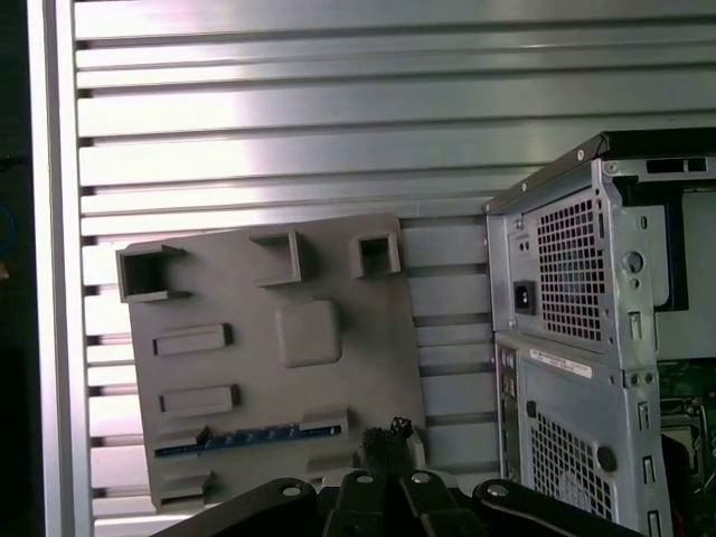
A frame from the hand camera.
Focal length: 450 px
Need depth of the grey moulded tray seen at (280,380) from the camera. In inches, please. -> 13.4in.
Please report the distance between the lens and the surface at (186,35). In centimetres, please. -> 35.6cm.
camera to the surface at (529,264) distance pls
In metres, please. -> 0.306m.
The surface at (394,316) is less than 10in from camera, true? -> No.
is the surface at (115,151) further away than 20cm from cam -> Yes.
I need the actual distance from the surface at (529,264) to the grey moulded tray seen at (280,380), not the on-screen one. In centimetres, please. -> 20.2cm.
